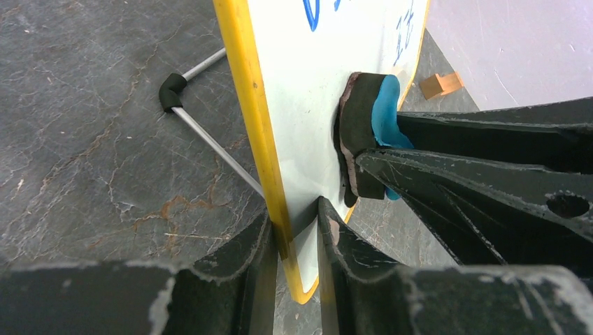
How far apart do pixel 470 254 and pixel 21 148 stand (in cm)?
21.2

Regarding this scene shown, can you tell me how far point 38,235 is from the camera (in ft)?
0.434

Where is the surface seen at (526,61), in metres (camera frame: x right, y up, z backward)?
(0.352, 0.168, -0.466)

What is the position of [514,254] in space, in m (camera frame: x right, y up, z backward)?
(0.085, -0.034, -0.120)

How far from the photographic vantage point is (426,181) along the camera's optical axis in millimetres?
126

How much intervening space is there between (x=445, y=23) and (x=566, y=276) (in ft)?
1.849

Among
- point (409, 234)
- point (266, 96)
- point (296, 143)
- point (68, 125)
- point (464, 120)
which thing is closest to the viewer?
point (266, 96)

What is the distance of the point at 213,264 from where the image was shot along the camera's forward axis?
0.245ft

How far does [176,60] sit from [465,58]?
0.490m

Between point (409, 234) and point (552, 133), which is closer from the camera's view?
point (552, 133)

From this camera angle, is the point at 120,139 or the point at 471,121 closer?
the point at 471,121

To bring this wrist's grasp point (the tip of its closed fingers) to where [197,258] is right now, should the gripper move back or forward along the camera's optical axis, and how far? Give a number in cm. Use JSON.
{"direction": "forward", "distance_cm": 1.9}

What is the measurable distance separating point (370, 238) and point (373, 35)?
0.540 feet

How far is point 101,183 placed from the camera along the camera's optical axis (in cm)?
15.3

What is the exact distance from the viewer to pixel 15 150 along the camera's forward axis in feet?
0.448

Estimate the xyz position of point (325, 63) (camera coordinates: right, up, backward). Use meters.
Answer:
(0.009, 0.038, -0.109)

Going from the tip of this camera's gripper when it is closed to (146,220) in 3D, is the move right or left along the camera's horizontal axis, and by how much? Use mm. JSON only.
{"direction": "left", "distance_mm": 80}

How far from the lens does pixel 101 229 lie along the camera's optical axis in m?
0.146

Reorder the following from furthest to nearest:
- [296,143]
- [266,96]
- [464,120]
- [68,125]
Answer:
1. [68,125]
2. [464,120]
3. [296,143]
4. [266,96]

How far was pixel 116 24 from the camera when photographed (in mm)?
182

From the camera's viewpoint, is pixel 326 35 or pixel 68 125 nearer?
pixel 326 35

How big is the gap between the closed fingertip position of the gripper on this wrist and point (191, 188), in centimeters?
7.0

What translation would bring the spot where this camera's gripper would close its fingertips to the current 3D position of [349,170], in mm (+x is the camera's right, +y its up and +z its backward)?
(27, 17, -4)

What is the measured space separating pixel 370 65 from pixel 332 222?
0.303 feet

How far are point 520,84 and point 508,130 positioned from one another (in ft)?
1.588

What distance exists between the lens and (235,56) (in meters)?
0.070

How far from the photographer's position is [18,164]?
5.34 inches
